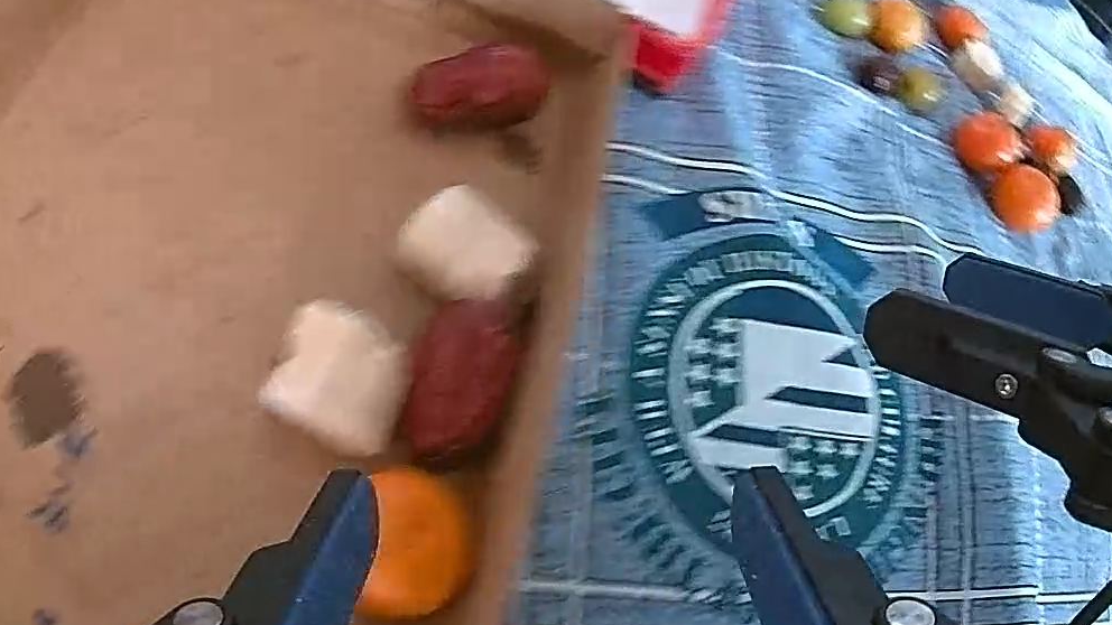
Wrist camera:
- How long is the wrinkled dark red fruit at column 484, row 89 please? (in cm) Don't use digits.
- Five centimetres
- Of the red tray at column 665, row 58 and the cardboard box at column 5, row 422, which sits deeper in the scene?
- The red tray
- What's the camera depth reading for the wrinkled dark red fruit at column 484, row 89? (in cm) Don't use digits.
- Twenty-one centimetres
